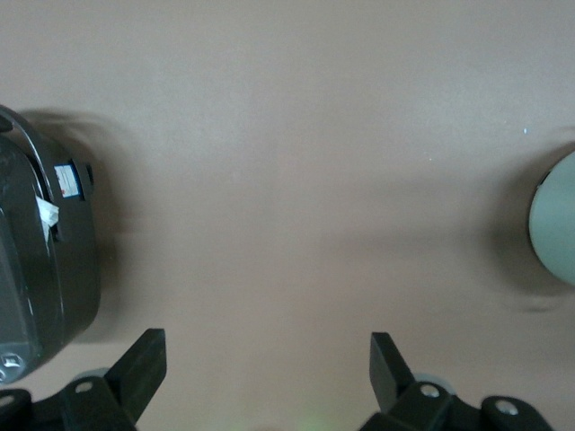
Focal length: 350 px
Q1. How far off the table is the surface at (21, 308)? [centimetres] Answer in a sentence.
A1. Measured up from the table, the surface at (21, 308) is at 18.2 centimeters.

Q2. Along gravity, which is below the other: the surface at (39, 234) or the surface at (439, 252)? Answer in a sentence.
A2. Of the surface at (39, 234) and the surface at (439, 252), the surface at (439, 252) is lower.

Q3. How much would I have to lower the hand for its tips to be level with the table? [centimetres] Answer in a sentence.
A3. To bring its tips level with the table, the hand must descend 43.7 centimeters.

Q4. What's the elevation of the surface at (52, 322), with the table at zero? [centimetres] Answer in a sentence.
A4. Measured up from the table, the surface at (52, 322) is at 15.2 centimeters.

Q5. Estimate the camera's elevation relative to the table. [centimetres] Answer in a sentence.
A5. The lens's height over the table is 58.5 centimeters.

